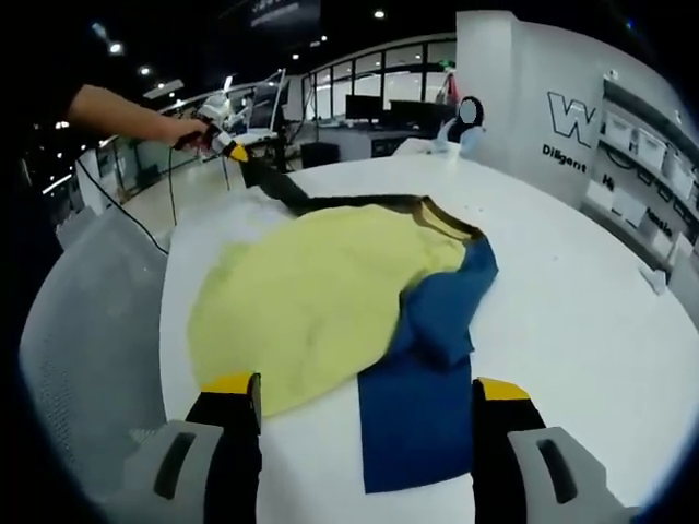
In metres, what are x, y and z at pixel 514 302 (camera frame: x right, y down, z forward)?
(0.191, 0.038, 0.242)

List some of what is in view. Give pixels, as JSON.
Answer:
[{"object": "white tabletop", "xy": [568, 317]}]

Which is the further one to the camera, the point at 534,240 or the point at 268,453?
the point at 534,240

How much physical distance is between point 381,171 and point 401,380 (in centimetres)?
61.5

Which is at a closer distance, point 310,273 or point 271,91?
point 310,273

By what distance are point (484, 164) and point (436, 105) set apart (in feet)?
2.895

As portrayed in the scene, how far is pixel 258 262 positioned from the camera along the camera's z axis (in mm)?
273

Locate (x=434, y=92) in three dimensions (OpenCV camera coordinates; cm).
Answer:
(115.1, -289.5, 272.8)

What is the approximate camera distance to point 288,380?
0.168m

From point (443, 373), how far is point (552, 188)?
2.627 meters

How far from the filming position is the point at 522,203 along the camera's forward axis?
530 millimetres

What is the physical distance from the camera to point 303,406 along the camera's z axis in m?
0.157

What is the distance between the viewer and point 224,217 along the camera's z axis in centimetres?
42.1

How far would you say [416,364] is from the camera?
0.612 ft

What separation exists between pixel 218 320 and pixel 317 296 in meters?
0.115

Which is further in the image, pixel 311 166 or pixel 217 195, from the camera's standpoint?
pixel 311 166

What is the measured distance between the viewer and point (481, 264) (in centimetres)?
27.2

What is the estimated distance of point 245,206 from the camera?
46.0 centimetres
